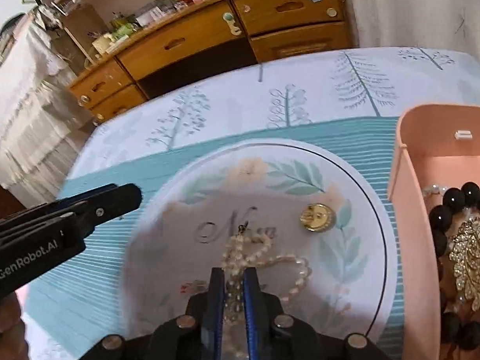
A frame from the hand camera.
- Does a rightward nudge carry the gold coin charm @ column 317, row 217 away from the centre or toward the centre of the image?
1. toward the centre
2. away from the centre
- 2
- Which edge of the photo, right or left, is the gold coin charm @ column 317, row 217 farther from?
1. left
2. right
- 1
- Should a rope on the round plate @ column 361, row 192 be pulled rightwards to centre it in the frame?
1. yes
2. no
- 2
